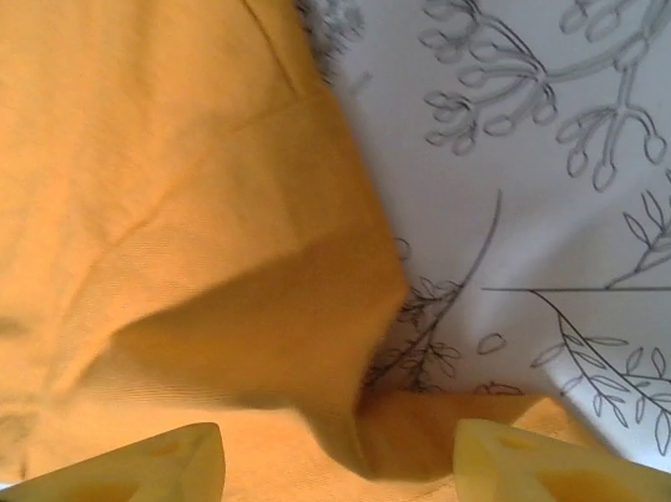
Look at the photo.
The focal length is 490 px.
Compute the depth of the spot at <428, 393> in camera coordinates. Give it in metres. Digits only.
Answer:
0.12
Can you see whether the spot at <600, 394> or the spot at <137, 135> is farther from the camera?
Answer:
spot at <137, 135>
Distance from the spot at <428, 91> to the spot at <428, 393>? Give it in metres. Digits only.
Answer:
0.07
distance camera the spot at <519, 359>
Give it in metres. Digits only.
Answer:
0.11
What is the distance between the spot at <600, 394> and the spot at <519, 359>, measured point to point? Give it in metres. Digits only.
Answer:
0.02
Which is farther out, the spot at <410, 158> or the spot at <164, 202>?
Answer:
spot at <164, 202>
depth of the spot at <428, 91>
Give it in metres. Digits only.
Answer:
0.10
